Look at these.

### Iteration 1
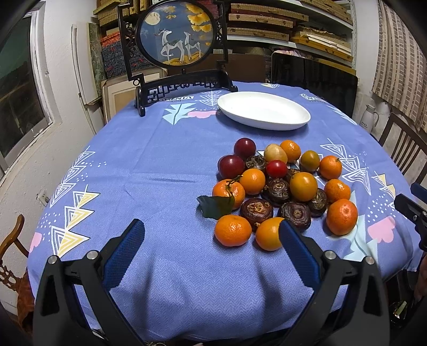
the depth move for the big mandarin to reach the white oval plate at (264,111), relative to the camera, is farther

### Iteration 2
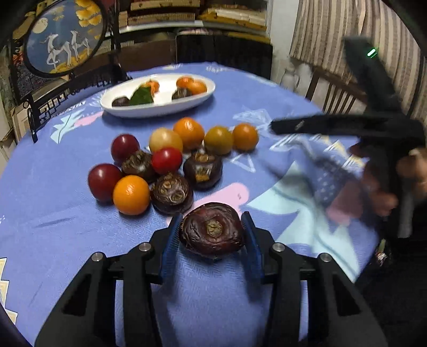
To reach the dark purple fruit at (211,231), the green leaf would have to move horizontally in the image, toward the right.
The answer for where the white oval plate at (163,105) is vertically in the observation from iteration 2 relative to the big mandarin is up.
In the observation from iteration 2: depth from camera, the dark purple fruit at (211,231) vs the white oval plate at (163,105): closer
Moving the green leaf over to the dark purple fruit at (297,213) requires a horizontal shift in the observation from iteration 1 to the right.
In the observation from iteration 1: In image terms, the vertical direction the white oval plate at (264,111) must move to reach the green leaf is down.
